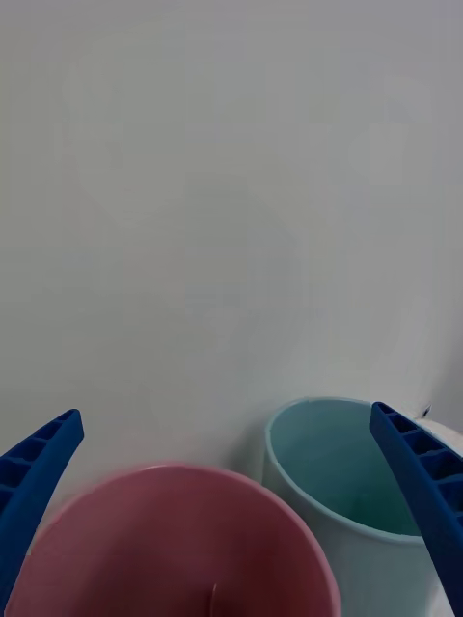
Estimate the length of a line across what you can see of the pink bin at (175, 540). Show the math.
Real span ≈ 16.0 cm
Edge pixels: (37, 540), (315, 540)
Span in the image = 315 - 37 = 278 px
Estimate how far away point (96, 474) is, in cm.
26.1
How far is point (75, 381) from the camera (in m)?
0.224
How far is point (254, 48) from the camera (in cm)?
22.3
